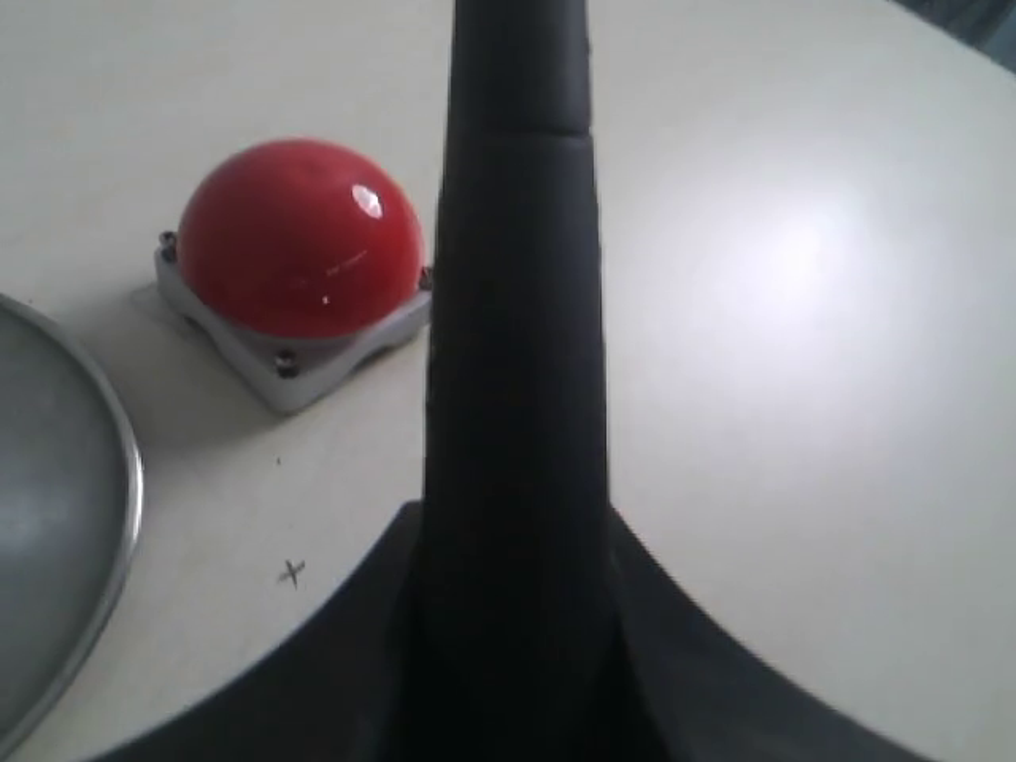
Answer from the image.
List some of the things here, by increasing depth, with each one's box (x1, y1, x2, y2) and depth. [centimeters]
1. gray metal bowl: [0, 295, 143, 759]; 26.3 cm
2. red dome push button: [156, 140, 430, 413]; 27.6 cm

